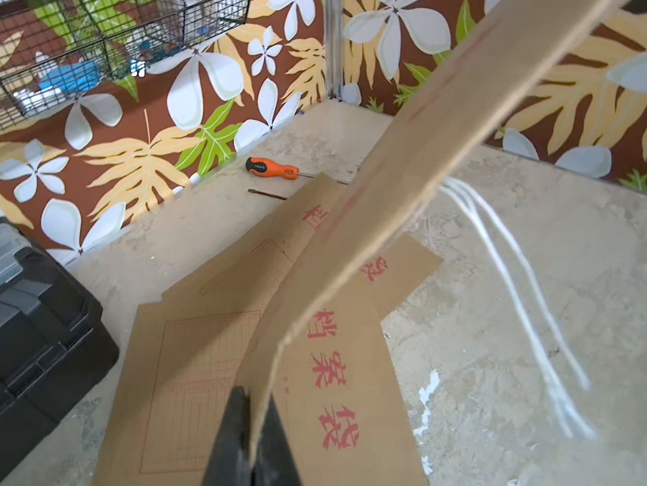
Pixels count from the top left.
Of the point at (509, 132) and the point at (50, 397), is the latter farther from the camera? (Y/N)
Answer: N
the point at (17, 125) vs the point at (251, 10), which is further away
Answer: the point at (251, 10)
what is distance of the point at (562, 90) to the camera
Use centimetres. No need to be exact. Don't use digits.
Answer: sixty-five centimetres
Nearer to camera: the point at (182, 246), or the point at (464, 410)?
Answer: the point at (464, 410)
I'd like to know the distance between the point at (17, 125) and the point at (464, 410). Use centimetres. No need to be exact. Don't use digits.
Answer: sixty-seven centimetres
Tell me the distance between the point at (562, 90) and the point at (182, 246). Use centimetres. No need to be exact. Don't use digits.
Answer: sixty-nine centimetres
